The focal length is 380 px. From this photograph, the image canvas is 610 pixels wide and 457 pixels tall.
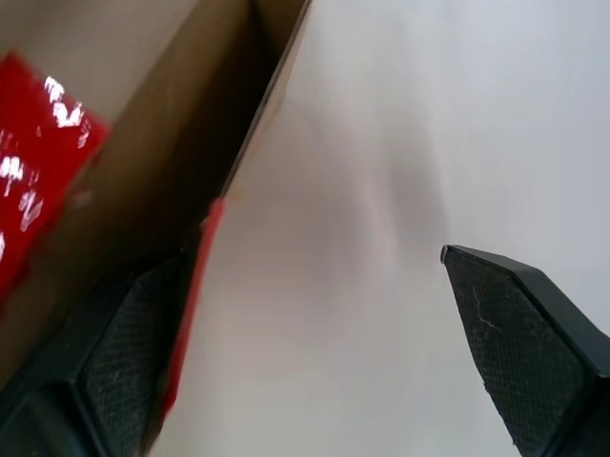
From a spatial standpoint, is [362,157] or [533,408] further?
[362,157]

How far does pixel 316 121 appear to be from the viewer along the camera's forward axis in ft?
0.475

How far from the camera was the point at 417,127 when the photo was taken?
0.144 metres

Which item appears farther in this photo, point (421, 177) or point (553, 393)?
point (421, 177)

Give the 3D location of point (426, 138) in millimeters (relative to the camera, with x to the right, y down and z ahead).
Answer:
(49, -34, 143)

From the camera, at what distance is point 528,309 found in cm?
6.6

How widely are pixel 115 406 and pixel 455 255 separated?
8.1 cm

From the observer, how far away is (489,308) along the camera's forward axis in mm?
79

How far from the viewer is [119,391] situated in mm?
62

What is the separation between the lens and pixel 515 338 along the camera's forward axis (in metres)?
0.070

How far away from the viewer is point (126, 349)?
0.064 meters

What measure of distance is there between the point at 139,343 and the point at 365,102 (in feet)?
0.392

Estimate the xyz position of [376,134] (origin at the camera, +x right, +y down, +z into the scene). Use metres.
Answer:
(0.030, -0.035, 0.145)

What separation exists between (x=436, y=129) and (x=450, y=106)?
0.011 m

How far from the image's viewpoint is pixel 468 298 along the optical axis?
8.8 cm

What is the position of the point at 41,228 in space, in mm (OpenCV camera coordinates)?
(-45, 0, 66)

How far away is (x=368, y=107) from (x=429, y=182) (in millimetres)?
38

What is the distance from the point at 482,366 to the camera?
0.265 feet

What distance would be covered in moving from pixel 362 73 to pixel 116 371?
0.134 meters

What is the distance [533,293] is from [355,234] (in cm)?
7.4

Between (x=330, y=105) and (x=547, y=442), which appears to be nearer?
(x=547, y=442)
